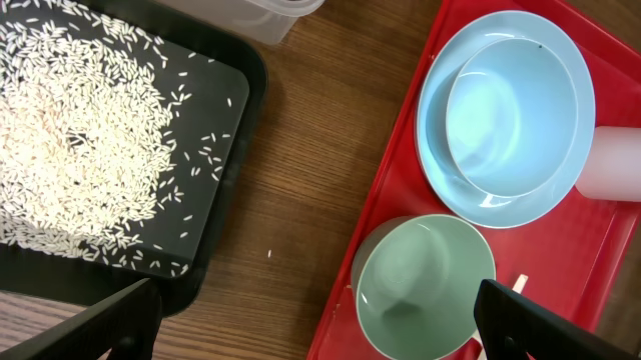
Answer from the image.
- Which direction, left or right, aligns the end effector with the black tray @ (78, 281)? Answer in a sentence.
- With respect to the fingers, the black tray @ (78, 281) is located on the left.
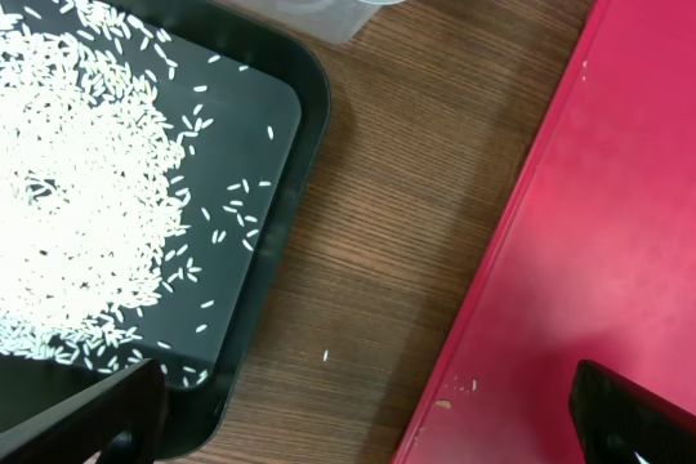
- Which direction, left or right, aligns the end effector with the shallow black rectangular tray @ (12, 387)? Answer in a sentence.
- With respect to the fingers, the shallow black rectangular tray is located on the left.
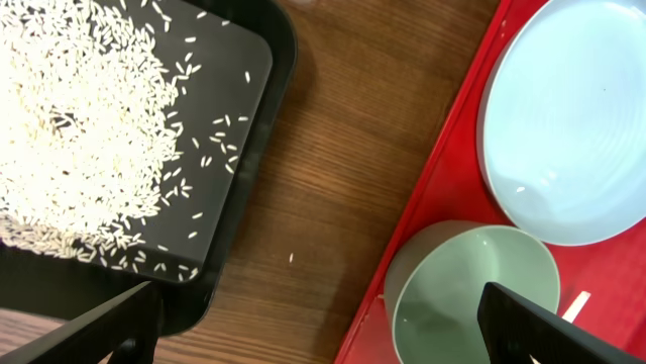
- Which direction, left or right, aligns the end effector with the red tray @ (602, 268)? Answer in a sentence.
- With respect to the fingers, the red tray @ (602, 268) is located on the right.
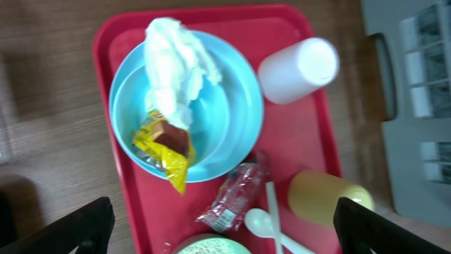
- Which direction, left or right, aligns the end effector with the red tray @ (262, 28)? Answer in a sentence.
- With respect to the fingers, the red tray is located on the right.
